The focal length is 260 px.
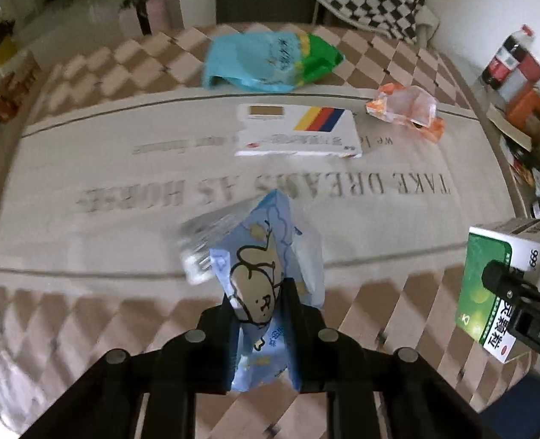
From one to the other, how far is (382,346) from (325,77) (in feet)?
1.213

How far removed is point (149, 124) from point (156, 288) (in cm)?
21.0

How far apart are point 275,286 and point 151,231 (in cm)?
20.1

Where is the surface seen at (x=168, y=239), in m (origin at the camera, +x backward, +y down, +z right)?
(-0.260, 0.022, -0.106)

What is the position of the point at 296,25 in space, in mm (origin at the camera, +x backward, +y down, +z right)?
(-397, -369, 54)

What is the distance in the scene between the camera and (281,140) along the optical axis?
306mm

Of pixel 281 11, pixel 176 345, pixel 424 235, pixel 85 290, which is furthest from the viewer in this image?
pixel 281 11

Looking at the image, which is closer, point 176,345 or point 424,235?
point 176,345

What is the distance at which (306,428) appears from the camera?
0.685ft

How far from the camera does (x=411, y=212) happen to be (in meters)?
0.293

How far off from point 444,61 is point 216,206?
0.607 meters

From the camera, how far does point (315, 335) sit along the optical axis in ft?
0.261

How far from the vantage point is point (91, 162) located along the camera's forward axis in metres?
0.280

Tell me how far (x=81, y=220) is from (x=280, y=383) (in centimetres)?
29.1

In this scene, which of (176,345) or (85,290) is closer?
(176,345)

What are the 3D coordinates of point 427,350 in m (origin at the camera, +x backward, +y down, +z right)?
(-0.242, 0.155, 0.189)

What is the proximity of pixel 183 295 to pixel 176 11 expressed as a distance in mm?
1294

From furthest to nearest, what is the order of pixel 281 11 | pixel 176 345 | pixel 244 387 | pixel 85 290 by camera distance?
1. pixel 281 11
2. pixel 85 290
3. pixel 244 387
4. pixel 176 345

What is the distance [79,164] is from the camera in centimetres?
27.8

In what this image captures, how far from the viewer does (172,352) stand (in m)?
0.067

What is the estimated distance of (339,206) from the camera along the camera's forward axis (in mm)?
287

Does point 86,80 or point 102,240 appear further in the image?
point 86,80

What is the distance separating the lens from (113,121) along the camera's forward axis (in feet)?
0.990
